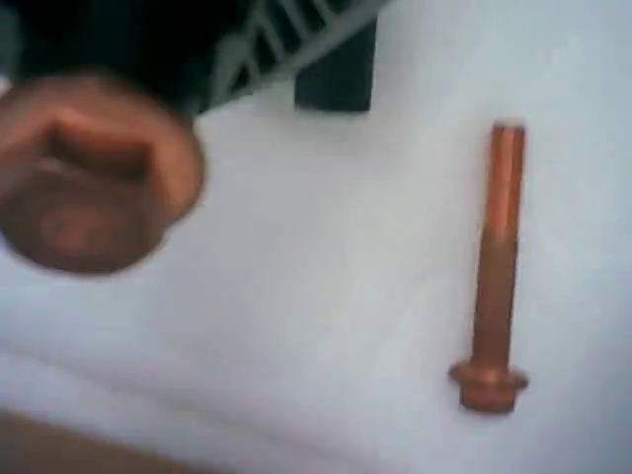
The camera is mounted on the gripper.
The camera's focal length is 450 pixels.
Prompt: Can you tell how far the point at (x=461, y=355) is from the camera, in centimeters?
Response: around 23.3 centimeters

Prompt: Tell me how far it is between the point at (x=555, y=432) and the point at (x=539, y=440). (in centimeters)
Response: around 0.9 centimeters

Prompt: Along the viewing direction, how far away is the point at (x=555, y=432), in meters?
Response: around 0.218 meters

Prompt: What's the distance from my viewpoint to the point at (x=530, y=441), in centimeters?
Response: around 21.7 centimeters

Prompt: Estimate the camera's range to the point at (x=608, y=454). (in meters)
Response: around 0.213 meters

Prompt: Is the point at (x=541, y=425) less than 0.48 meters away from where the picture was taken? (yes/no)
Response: yes

